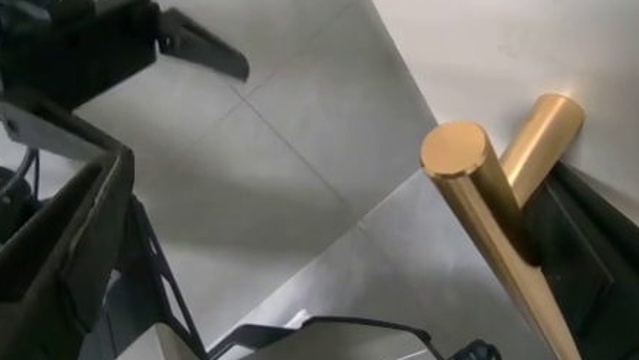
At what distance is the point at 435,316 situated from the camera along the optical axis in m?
0.845

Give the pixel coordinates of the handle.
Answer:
[499, 215]

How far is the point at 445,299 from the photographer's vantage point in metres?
0.845

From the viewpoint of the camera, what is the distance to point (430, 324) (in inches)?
33.24

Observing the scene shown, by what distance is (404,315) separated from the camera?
876mm
